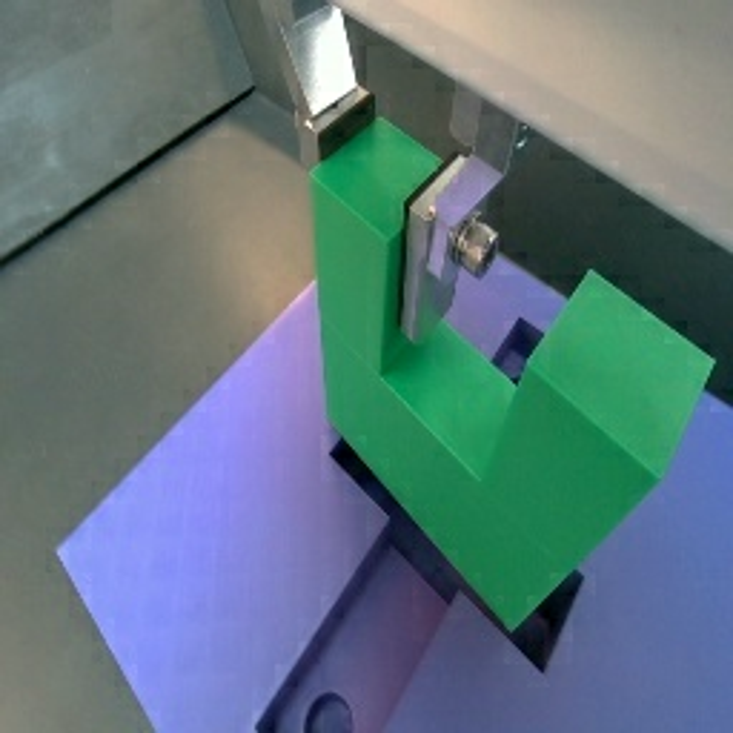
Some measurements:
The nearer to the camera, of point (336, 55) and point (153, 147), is point (336, 55).
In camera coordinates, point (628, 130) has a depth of 6.3 centimetres.
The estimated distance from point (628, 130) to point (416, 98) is 33.9 centimetres.
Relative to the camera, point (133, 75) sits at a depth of 38.8 centimetres.
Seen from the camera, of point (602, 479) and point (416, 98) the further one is point (416, 98).
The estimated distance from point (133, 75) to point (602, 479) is 43.8 centimetres.
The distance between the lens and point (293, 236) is 34.6 centimetres.
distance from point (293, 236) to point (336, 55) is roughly 22.4 centimetres
